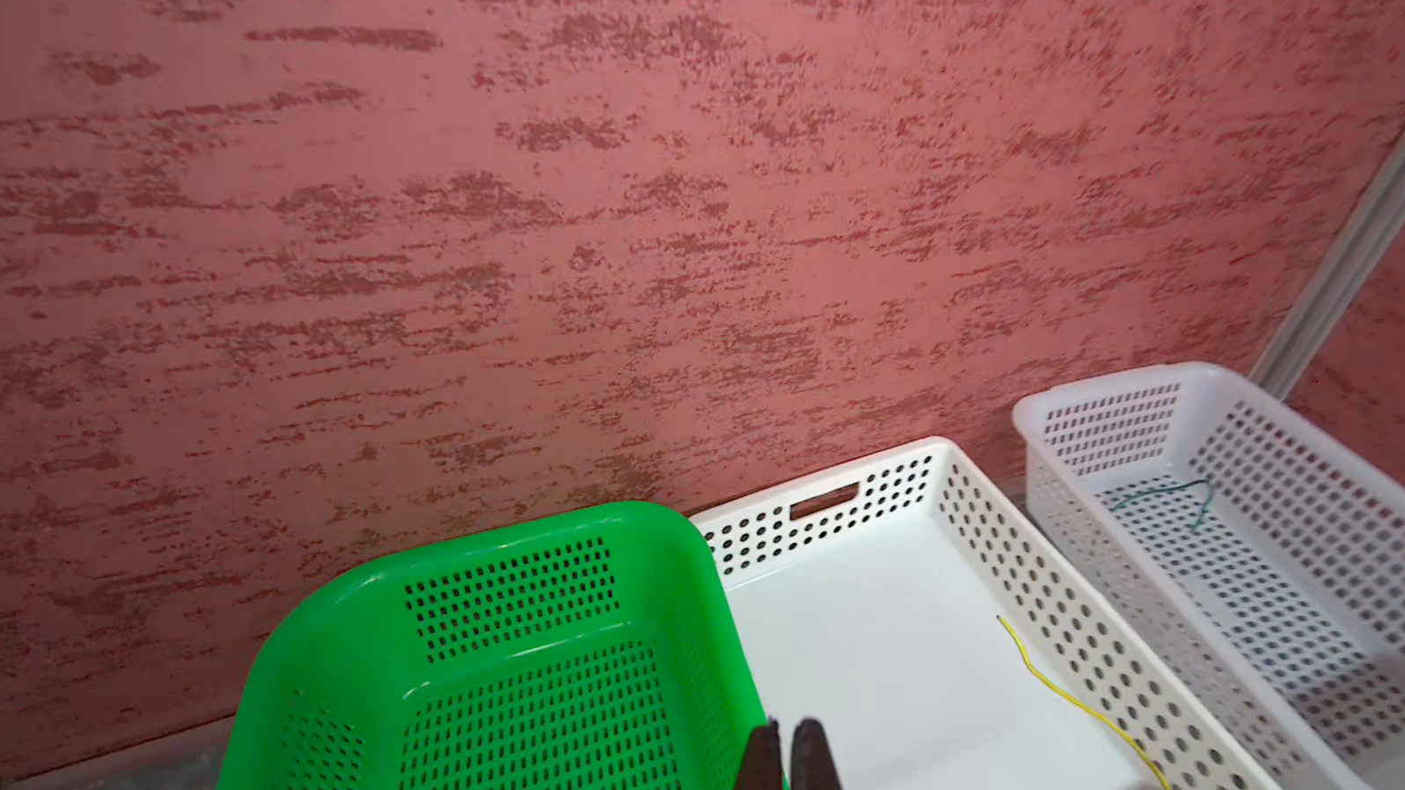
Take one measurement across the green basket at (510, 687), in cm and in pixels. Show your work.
Physical size ≈ 27.0 cm
Edge pixels: (233, 729), (756, 724)
Apparent size = √((756 - 233)² + (729 - 724)²) = 523 px
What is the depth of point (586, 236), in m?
0.32
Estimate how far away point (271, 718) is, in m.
0.32
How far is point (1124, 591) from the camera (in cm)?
45.8
